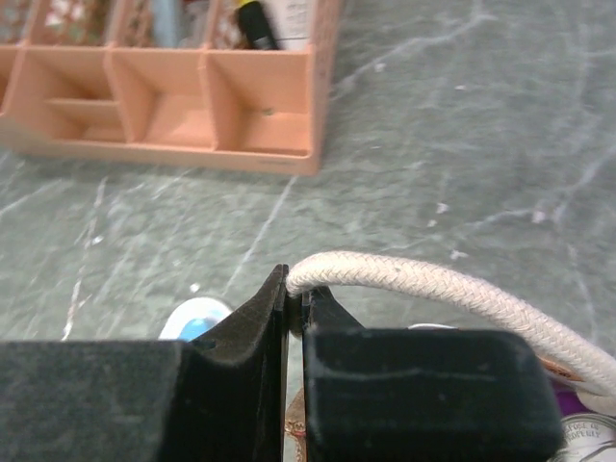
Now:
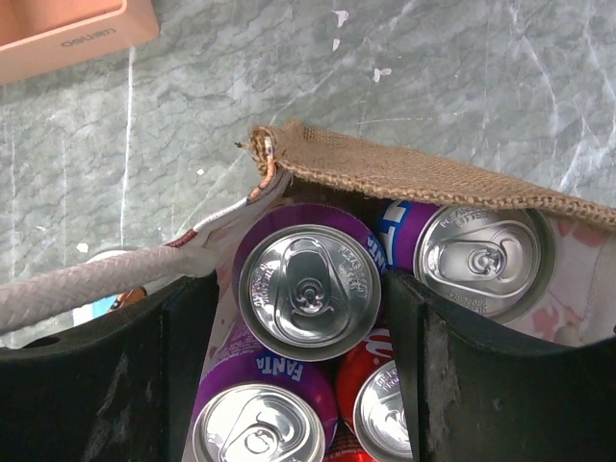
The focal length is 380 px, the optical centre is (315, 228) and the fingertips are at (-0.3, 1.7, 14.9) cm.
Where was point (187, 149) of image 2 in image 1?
[299, 251]
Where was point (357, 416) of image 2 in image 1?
out of view
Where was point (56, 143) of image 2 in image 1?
[217, 213]
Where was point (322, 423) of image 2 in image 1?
out of view
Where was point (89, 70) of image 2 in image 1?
[261, 178]
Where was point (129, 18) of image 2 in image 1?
[307, 162]
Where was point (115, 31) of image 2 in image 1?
[294, 165]
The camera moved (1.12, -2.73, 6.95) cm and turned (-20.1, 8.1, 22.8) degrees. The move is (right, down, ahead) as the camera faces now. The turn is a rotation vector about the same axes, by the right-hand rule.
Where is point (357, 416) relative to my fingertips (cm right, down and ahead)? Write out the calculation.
Match in image 1: out of view, so can't triangulate
Depth by eye: about 15.2 cm
Right of the camera = (x - centre x) * depth / focal length = (357 - 315) * 15.2 / 380 = 1.7 cm
Down from the camera = (y - centre y) * depth / focal length = (416 - 228) * 15.2 / 380 = 7.5 cm
From the fingertips = (right, down, depth) - fingertips = (1.7, 7.5, 15.2) - (-0.3, 1.7, 14.9) = (2.0, 5.8, 0.3) cm
Between the fingers? no
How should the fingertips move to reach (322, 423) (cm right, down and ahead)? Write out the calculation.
Match in image 1: out of view, so can't triangulate
Depth by eye: about 15.3 cm
Right of the camera = (x - centre x) * depth / focal length = (322 - 315) * 15.3 / 380 = 0.3 cm
Down from the camera = (y - centre y) * depth / focal length = (423 - 228) * 15.3 / 380 = 7.9 cm
From the fingertips = (right, down, depth) - fingertips = (0.3, 7.9, 15.3) - (-0.3, 1.7, 14.9) = (0.6, 6.2, 0.4) cm
Between the fingers? no
